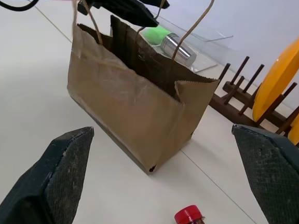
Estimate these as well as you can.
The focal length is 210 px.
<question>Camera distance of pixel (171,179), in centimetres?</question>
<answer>28.6 centimetres</answer>
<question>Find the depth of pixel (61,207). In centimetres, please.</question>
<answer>6.5 centimetres</answer>
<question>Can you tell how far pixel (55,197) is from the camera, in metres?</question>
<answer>0.061 metres</answer>
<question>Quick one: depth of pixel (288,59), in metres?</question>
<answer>0.332 metres</answer>
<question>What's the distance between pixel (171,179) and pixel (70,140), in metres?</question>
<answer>0.234 metres</answer>
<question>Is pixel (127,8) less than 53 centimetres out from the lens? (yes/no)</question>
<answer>yes</answer>
